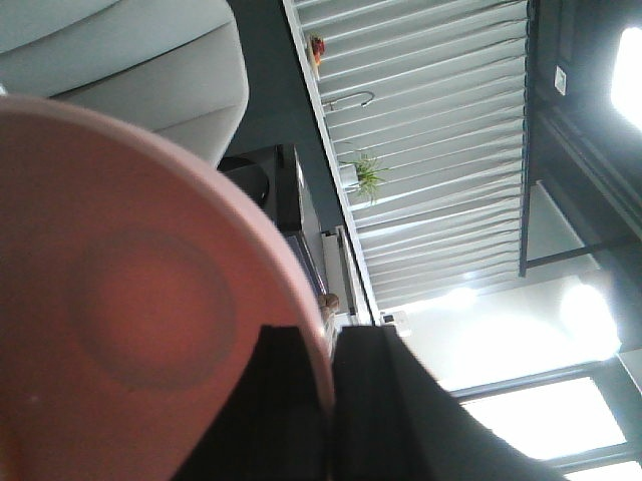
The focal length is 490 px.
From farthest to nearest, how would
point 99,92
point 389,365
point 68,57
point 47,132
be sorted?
point 99,92 → point 68,57 → point 47,132 → point 389,365

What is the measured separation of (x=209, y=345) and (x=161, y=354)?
0.018m

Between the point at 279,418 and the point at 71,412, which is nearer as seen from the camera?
the point at 279,418

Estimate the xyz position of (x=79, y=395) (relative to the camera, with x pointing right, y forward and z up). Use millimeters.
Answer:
(-82, 166, -55)

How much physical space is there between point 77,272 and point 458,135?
112.73 inches

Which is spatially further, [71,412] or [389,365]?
[71,412]

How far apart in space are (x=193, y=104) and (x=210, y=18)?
178 mm

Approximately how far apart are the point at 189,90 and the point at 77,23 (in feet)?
0.745

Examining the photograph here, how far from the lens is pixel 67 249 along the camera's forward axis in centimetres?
15.4

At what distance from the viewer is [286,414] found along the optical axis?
0.086 meters

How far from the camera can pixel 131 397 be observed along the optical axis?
16.7 cm

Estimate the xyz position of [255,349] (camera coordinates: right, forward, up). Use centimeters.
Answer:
(-1.5, 10.6, -2.6)

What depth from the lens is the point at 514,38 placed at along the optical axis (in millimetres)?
2538

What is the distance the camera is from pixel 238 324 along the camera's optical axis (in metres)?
0.154

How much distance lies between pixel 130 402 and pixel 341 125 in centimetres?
271.1

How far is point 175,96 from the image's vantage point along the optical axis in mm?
1007

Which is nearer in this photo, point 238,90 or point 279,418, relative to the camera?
point 279,418

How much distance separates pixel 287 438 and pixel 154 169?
0.079 m

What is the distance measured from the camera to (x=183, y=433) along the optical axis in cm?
16.2

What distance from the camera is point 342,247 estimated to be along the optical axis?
2.018 m

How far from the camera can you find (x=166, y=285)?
157 mm

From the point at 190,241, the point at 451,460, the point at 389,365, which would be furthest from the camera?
the point at 190,241

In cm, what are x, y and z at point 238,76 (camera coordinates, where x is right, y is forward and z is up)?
(-17.8, 100.8, 31.4)
